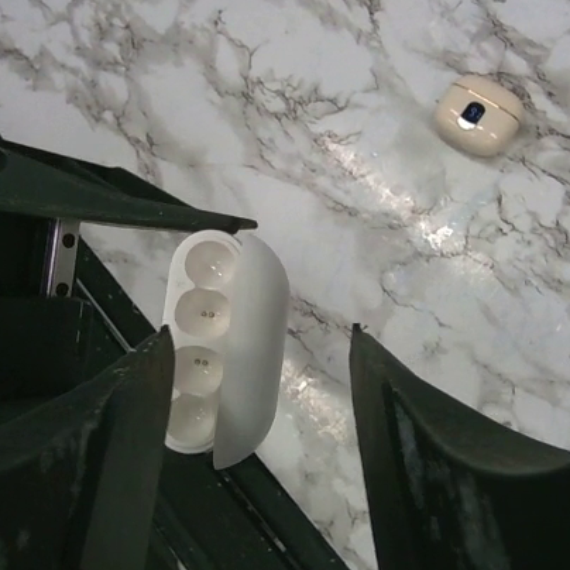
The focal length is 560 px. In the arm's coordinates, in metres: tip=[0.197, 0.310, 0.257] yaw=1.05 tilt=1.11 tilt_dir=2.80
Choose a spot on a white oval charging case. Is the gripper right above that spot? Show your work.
White oval charging case: pixel (227, 285)
Going straight down, the gripper lands at: (284, 348)
Error right in the picture ≈ -0.013 m
Error up in the picture ≈ 0.018 m
Picture right, in the arm's axes = (cos(yaw), sin(yaw)) = (cos(1.05), sin(1.05)) = (0.498, 0.867)
Picture up, in the arm's axes = (-sin(yaw), cos(yaw)) = (-0.867, 0.498)
Move = error right × picture right + error up × picture up = -0.013 × (0.498, 0.867) + 0.018 × (-0.867, 0.498) = (-0.022, -0.002) m
Goal = tip + move = (0.197, 0.310) + (-0.022, -0.002) = (0.175, 0.308) m
Distance to move = √((-0.022)² + (-0.002)²) = 0.022 m
Lined up (within 0.02 m)? 0.022 ≥ 0.02, so no
